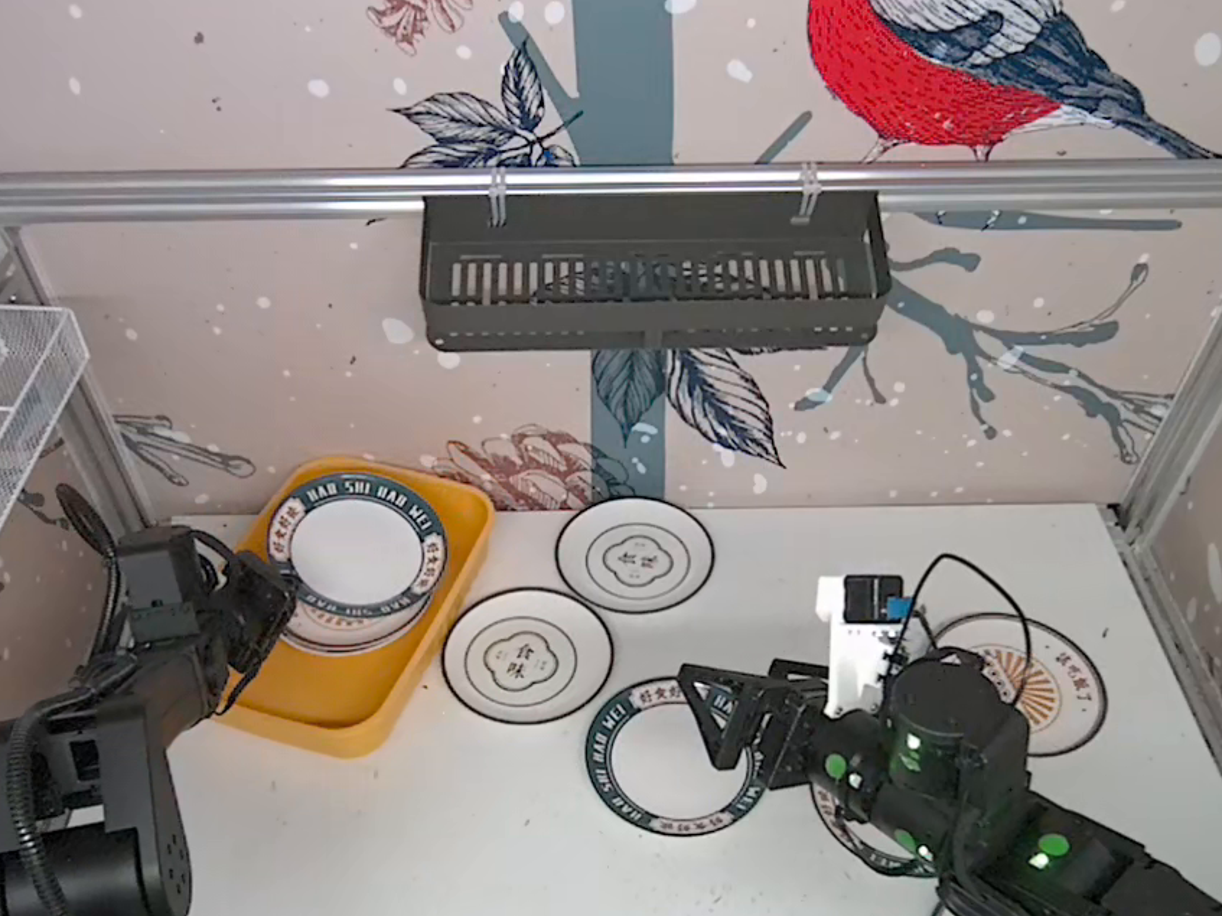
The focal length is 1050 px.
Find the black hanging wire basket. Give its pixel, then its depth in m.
(812, 270), 0.954 m
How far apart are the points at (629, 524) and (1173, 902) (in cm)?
76.3
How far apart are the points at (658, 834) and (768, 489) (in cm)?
47.9
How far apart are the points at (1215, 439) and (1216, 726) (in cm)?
31.1
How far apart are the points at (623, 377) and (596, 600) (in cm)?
24.4
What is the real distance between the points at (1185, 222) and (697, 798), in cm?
71.6
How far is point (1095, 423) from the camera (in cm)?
117.6
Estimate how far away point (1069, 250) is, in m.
1.02
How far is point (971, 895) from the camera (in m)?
0.57
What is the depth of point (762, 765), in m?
0.67
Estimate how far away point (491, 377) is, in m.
1.13
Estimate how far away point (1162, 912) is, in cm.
52.5
